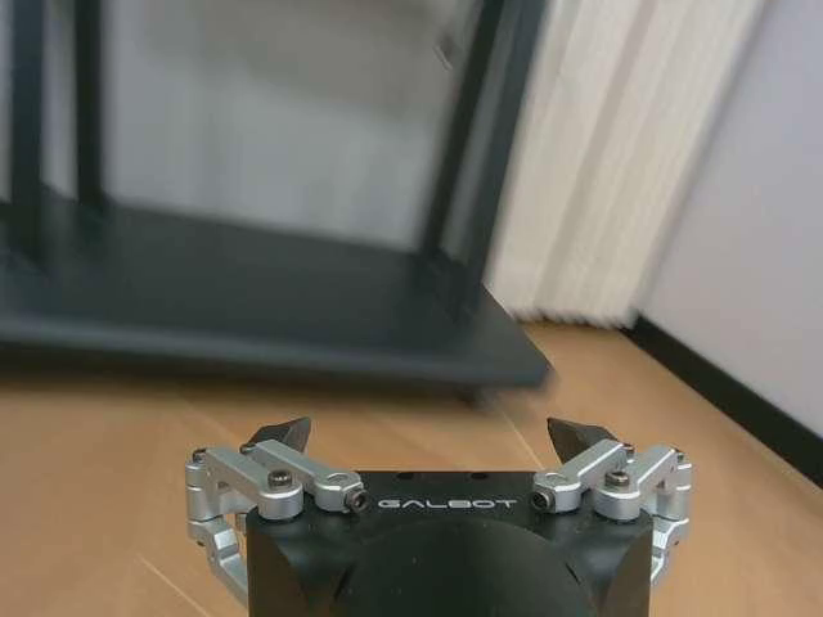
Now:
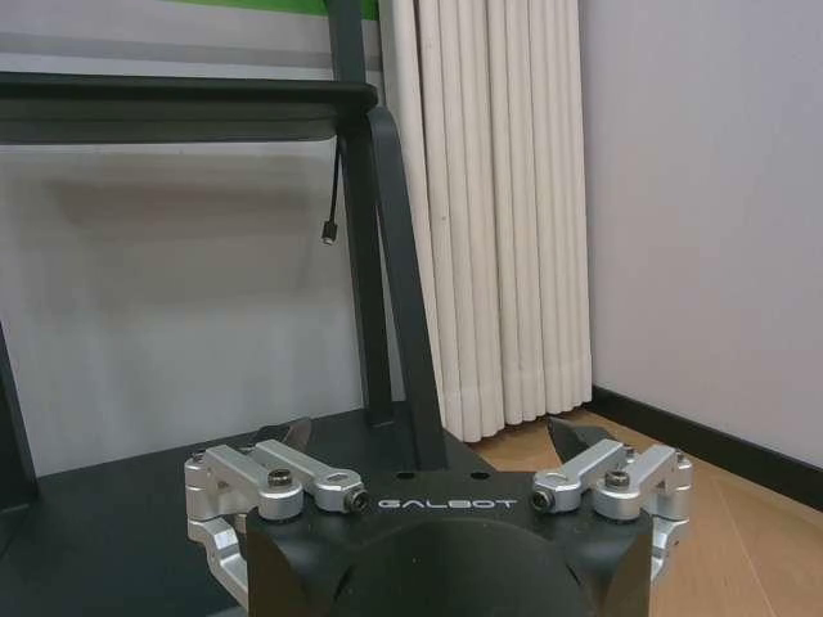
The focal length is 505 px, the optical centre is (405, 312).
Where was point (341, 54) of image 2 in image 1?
out of view
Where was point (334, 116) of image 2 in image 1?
out of view
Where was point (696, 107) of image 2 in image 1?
out of view
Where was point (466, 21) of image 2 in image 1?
out of view
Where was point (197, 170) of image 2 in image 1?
out of view
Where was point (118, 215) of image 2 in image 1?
out of view
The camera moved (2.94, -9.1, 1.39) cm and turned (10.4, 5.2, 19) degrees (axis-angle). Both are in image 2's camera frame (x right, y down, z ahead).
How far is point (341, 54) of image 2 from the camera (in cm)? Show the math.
Match in image 1: out of view, so can't triangulate
Depth by eye ~ 73.1 cm
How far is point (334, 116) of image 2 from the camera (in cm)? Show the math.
Match in image 1: out of view, so can't triangulate
Depth by eye ~ 65.2 cm
